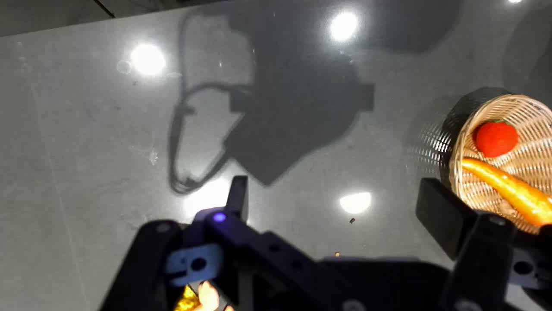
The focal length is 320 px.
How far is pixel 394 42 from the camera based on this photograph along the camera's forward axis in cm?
41.7

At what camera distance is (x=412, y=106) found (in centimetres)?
42.7

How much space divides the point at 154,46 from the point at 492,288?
15.61 inches

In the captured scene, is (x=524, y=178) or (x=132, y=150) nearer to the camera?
(x=132, y=150)

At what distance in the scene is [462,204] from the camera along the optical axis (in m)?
0.129

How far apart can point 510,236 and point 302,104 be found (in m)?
0.318

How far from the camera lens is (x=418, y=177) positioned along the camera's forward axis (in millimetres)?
435

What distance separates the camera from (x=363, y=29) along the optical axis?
0.410 meters

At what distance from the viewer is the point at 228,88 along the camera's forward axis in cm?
39.3

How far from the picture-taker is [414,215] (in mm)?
438

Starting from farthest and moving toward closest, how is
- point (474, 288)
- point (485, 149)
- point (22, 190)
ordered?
point (485, 149), point (22, 190), point (474, 288)

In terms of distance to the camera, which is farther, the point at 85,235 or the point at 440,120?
the point at 440,120

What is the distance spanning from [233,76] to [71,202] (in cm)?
24.7

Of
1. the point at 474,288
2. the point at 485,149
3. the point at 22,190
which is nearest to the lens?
the point at 474,288

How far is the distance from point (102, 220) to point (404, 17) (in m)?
0.462

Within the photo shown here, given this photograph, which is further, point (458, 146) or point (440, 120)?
point (440, 120)

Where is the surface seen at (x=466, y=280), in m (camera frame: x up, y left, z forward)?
(-0.031, -0.046, 0.077)

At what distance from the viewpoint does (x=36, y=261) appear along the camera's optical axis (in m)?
0.378

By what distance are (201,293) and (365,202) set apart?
0.241 m

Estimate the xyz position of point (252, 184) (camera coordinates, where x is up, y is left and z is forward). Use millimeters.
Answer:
(-36, 30, 406)

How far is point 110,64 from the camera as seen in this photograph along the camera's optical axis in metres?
0.374

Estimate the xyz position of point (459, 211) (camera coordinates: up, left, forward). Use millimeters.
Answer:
(-22, -73, 127)

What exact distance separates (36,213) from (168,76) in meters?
0.224
